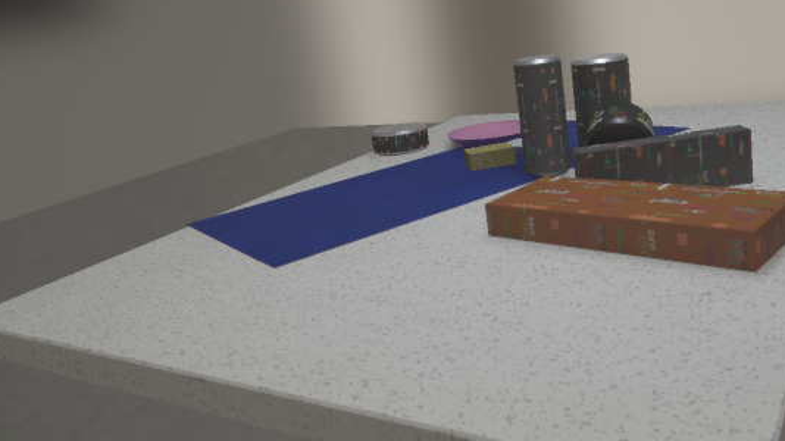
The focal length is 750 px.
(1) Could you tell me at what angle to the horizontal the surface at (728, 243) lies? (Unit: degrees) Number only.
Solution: 90
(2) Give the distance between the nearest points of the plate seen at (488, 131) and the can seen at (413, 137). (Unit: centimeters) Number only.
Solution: 3.1
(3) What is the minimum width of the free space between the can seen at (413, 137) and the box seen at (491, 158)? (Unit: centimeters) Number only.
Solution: 15.6
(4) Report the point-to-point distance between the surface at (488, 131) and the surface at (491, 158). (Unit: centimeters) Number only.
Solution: 23.0
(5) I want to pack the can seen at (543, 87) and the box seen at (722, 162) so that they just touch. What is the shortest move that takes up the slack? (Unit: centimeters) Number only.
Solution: 10.1
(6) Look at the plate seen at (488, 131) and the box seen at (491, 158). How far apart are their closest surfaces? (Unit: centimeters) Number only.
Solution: 7.1
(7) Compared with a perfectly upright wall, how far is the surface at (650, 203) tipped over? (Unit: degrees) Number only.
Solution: 90
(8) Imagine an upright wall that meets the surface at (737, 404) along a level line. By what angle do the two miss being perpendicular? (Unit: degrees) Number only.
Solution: 0
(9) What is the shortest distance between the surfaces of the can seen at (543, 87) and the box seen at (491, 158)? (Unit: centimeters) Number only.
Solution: 4.6
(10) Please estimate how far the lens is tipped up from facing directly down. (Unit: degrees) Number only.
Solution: 74
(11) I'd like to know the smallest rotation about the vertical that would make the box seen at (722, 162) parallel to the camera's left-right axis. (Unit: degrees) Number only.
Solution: 1
